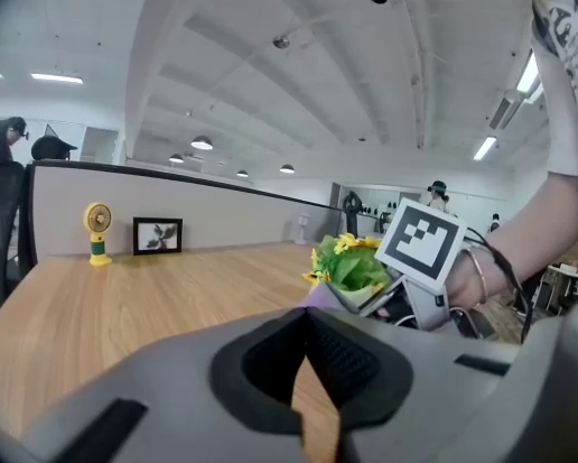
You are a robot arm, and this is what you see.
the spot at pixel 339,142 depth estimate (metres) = 5.16
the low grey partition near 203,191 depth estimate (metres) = 0.57
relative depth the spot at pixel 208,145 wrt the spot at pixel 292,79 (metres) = 0.60
